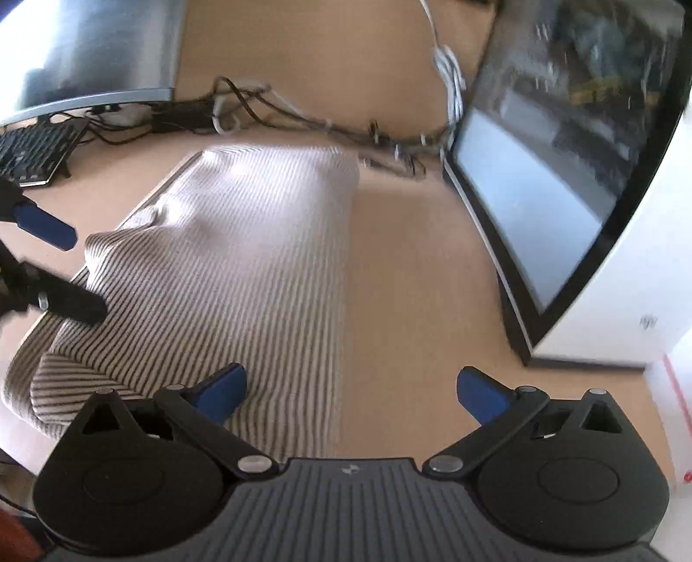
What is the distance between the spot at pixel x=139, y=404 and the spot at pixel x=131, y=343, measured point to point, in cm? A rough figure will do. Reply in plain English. Straight-line distance, the spot at pixel x=139, y=404 to the spot at pixel x=131, y=343: 9 cm.
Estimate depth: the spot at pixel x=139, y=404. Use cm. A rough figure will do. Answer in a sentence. Along the camera's viewing axis, the spot at pixel x=139, y=404 is 7 cm out.
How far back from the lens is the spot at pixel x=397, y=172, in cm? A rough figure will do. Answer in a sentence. From where the picture was taken, the spot at pixel x=397, y=172 is about 45 cm away.
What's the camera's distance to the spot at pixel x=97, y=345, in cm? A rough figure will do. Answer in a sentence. In camera coordinates, the spot at pixel x=97, y=345 has a depth of 14 cm.
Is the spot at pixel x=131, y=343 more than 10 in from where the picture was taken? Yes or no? No
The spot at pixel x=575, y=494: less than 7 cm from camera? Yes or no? Yes
